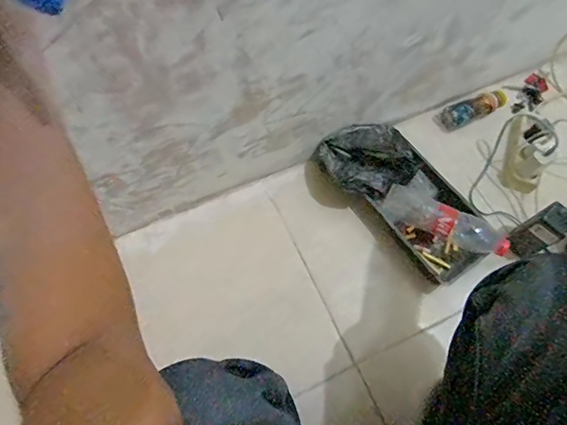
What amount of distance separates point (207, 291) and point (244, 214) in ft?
0.588

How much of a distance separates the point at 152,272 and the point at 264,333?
25.6cm

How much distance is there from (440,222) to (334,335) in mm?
285

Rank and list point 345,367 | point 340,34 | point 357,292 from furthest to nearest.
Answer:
1. point 357,292
2. point 345,367
3. point 340,34

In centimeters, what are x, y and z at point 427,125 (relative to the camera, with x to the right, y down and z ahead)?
(32.7, -19.7, 90.3)

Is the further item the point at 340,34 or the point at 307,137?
the point at 307,137

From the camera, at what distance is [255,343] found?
81.2cm

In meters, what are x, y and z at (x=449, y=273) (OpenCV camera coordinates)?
(0.324, 0.119, 0.787)

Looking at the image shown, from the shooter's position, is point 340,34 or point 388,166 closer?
point 340,34

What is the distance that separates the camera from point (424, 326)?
28.69 inches

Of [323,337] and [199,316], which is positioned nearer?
[323,337]

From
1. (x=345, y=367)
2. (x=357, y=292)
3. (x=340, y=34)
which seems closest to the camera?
(x=340, y=34)

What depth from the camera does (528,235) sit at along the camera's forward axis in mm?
729

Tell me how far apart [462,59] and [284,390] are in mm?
751

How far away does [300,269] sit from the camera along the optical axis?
2.632ft

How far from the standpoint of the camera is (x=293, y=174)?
2.827 feet

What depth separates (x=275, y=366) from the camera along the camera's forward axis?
0.776 m

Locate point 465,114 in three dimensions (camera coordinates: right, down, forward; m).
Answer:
(0.402, -0.216, 0.881)

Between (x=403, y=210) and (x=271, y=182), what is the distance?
0.898 ft

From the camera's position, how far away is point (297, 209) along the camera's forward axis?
843 mm

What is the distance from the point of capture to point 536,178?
0.838m

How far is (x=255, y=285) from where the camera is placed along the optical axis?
85.1cm

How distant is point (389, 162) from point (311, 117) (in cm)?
18.1
